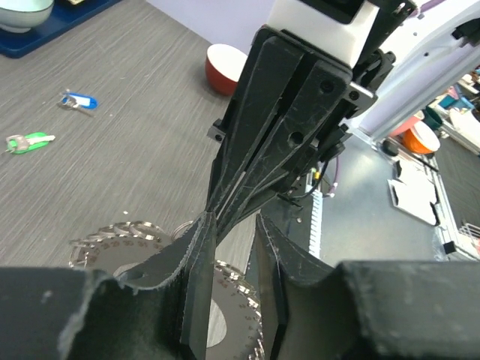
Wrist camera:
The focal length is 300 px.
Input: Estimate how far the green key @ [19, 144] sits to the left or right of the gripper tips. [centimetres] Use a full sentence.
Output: Centering the tool tip on the green key @ [19, 144] calls for a sideways translation of 27.6 cm left.
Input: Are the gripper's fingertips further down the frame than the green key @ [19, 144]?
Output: Yes.
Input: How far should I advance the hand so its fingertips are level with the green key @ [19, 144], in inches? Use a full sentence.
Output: In the gripper's forward direction, the gap from the tips to the green key @ [19, 144] measures 7.6 in.
